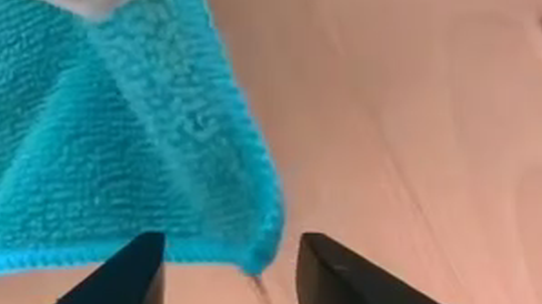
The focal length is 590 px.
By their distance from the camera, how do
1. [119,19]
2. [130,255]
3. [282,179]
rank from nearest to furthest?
[130,255], [119,19], [282,179]

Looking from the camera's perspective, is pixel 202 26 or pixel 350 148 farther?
pixel 350 148

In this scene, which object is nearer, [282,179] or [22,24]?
[22,24]

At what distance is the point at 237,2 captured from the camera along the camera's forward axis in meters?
0.135

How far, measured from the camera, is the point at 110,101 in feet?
0.419

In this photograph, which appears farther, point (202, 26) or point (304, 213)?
point (304, 213)

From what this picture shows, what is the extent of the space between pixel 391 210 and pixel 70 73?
85 mm

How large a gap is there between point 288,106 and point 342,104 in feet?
0.043

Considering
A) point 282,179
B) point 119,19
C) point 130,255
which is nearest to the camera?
point 130,255

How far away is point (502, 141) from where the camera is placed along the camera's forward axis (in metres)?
0.152

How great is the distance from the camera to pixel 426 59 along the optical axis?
145 millimetres

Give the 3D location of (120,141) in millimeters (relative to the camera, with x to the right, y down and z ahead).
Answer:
(-34, -2, 129)

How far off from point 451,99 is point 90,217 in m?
0.090

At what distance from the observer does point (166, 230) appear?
0.135 metres

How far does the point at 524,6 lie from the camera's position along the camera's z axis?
14.6 centimetres

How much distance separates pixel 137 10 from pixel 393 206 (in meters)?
0.078

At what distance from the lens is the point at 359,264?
0.300 feet

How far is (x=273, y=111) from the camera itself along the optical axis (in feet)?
0.466

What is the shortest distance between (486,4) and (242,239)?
78mm

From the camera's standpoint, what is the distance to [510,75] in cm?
14.9

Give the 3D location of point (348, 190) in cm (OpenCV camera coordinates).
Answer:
(1.8, 0.9, 14.9)

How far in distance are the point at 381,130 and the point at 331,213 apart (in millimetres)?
24

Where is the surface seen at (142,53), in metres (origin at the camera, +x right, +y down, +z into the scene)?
(-0.028, -0.021, 0.125)
